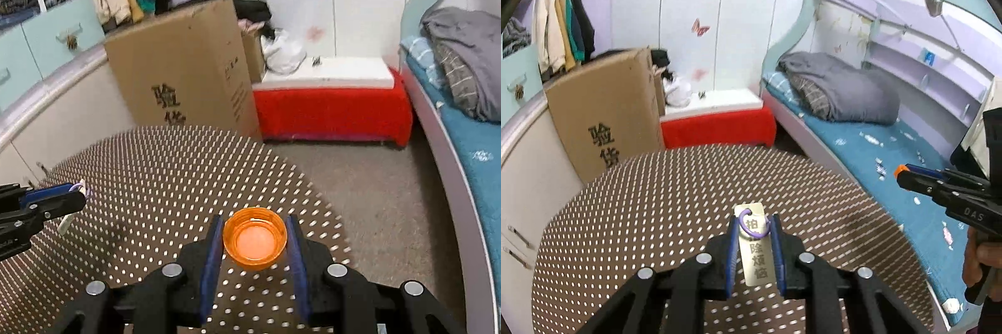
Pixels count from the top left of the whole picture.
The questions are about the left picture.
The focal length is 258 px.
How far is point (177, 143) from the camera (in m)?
0.369
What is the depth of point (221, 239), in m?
0.107
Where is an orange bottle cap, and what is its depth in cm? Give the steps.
Pixel: (254, 244)
Edge pixels: (231, 216), (278, 257)
Size in the image = √((278 - 231)² + (257 - 216)²) = 62 px
True size ≈ 3.0 cm
Depth = focal length × true size / size in the image = 258 × 3.0 / 62 = 12.5 cm
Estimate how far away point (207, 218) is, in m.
0.255
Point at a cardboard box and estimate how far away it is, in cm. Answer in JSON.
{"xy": [186, 67], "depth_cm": 80.9}
